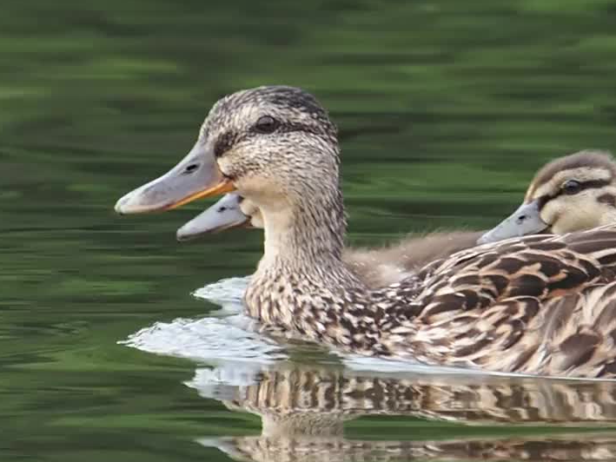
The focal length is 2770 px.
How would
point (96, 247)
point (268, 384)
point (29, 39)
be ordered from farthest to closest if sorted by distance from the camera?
point (29, 39) → point (96, 247) → point (268, 384)

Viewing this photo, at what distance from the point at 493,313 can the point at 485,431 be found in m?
1.34

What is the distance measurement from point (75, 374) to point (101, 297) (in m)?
1.36

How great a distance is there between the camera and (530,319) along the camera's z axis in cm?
1008

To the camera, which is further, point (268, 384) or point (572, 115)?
point (572, 115)

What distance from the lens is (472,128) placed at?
14746 mm

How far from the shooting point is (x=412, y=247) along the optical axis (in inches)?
456

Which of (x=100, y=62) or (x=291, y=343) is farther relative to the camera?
(x=100, y=62)

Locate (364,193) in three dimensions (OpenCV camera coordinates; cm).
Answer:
(27, -18, 1348)

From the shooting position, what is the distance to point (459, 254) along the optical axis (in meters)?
10.6

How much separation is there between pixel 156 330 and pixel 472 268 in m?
1.24

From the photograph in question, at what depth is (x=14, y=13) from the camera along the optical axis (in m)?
18.8

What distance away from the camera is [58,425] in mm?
9017

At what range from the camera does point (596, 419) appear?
9048 millimetres

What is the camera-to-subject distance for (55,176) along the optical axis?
542 inches

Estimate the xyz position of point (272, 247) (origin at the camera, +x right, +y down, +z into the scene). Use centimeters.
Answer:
(-14, 7, 1123)

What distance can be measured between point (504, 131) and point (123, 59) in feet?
11.4

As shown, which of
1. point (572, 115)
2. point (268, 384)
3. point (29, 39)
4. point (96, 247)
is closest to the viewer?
point (268, 384)

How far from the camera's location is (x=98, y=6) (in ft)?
62.5

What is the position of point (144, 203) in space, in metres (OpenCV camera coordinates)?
(-0.64, -0.11, 10.84)

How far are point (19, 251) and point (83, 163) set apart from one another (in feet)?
7.21

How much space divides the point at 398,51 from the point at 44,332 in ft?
23.1

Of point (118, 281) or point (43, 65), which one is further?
point (43, 65)
